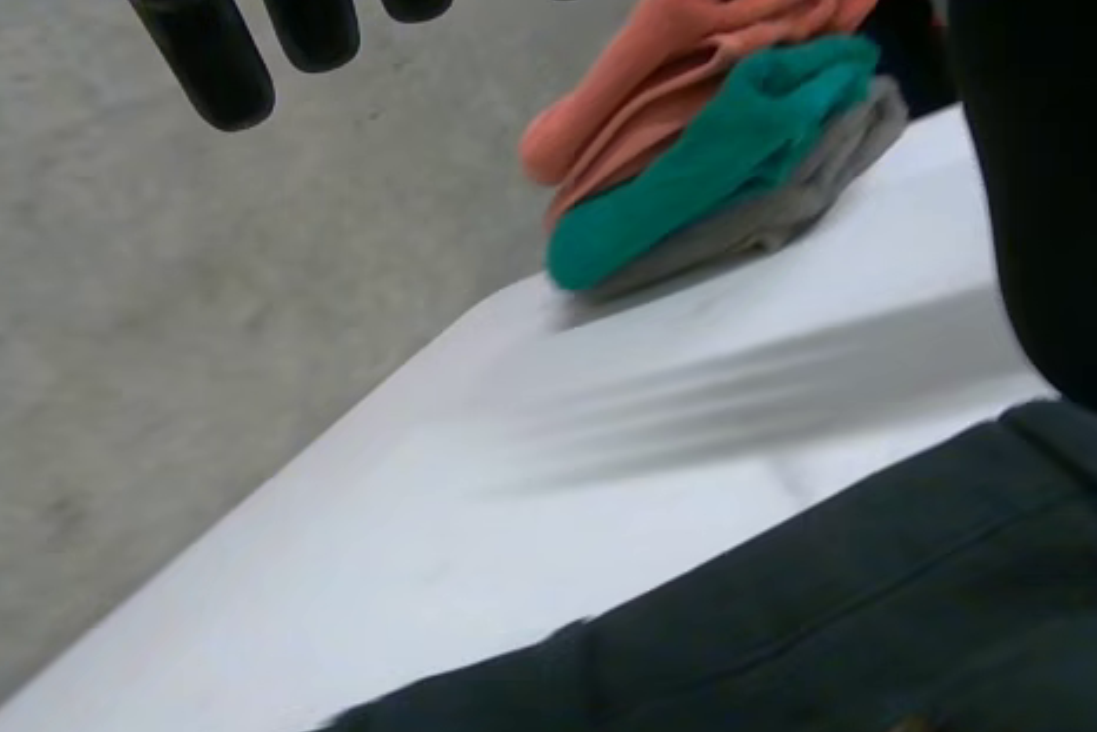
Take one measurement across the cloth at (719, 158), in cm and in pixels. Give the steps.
Real span ≈ 24.1 cm
Edge pixels: (569, 289), (859, 38)
Span in the image = √((859 - 569)² + (289 - 38)²) = 384 px
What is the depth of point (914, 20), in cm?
172.3
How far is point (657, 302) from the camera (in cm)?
58.2
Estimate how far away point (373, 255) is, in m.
0.86
